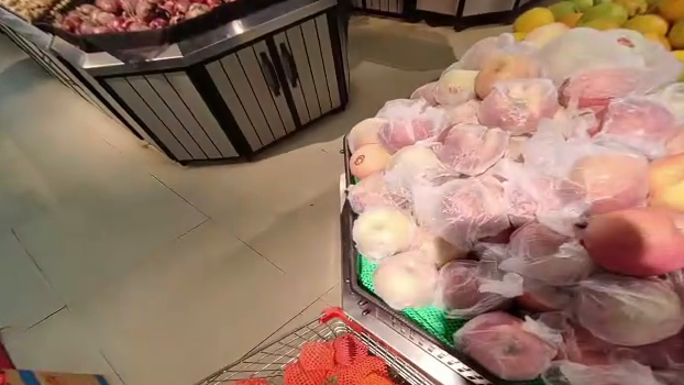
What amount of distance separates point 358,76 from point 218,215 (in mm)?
1485

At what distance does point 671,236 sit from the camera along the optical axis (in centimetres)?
29.6

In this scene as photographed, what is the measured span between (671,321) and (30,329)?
89.31 inches

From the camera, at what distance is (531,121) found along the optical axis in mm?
479

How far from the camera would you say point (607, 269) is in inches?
12.86

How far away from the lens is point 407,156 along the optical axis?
47.8cm

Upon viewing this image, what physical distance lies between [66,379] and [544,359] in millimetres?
1498

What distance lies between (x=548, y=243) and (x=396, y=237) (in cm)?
17.3

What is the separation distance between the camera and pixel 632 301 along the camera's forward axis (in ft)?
0.943

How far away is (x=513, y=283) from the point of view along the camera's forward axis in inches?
13.66

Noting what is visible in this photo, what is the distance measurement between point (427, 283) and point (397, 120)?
298 mm

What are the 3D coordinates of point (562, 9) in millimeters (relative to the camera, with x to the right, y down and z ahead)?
(494, -532, 892)

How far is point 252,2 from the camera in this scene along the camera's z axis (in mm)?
1564

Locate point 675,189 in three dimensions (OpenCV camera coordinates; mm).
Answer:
(327, -1, 352)

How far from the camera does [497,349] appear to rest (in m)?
0.326

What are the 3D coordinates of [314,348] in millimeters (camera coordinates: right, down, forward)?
(-62, 468, 719)

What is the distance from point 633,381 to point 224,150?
6.501 feet

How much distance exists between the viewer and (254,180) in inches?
77.60
